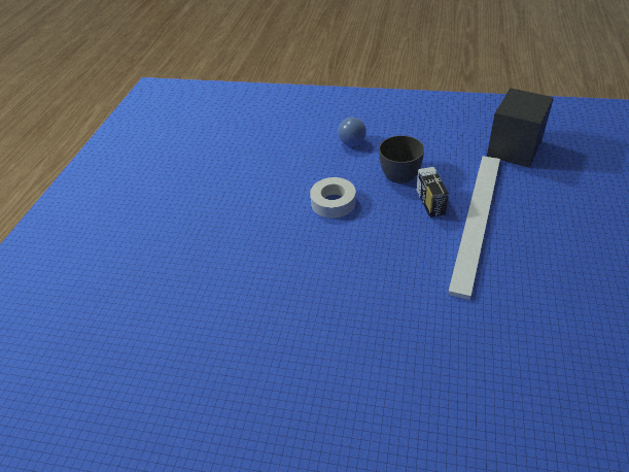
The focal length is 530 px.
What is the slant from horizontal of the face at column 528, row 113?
0°

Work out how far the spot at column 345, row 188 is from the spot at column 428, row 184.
110mm

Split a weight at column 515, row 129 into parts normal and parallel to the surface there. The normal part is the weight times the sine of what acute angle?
0°

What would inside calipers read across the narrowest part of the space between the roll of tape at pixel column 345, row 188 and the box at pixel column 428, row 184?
84mm

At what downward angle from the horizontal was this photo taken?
46°

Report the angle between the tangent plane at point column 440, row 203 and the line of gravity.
0°

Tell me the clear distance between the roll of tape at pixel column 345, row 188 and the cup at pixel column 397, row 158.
50mm

